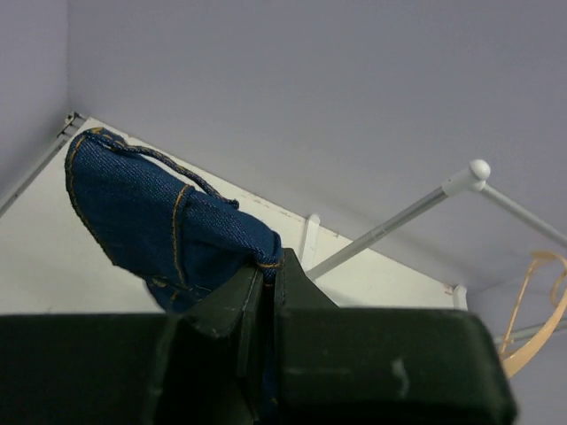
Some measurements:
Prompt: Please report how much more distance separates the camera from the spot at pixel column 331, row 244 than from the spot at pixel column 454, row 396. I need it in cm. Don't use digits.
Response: Eighty-six centimetres

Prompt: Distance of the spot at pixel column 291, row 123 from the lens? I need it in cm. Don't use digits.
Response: Sixty-eight centimetres

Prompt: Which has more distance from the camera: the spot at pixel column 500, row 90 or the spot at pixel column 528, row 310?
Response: The spot at pixel column 528, row 310

